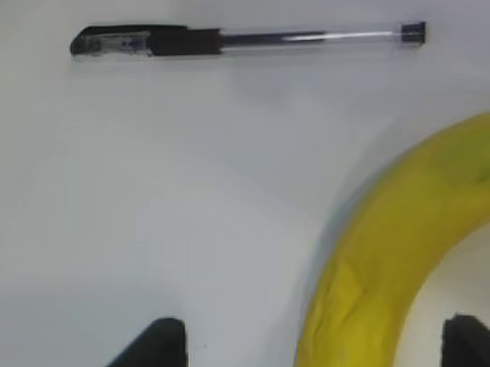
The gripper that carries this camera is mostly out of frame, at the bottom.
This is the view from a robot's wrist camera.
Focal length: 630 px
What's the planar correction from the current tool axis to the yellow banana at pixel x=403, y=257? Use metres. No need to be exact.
It's 0.03 m right and 0.02 m down in the gripper's frame.
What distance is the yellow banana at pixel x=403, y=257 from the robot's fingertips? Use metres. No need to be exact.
I'd put it at 0.09 m.
